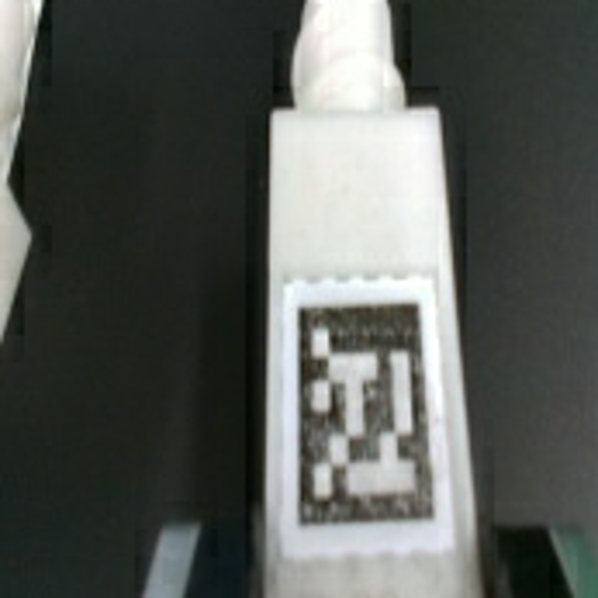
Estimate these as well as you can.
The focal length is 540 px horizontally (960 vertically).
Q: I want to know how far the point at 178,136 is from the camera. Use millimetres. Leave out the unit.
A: 131
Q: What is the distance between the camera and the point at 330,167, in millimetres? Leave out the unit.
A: 90
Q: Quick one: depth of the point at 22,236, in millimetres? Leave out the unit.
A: 123
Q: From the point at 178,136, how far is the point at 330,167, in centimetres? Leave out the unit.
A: 5.4
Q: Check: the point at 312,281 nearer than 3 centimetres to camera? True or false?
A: false
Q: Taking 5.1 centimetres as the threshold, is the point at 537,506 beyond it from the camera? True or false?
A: true
